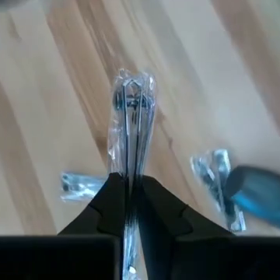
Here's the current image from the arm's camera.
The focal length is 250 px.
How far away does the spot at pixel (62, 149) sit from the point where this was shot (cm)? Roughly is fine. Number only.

29

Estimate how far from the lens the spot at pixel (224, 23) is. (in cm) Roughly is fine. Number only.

27

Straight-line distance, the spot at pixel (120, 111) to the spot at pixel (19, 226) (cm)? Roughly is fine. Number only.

28

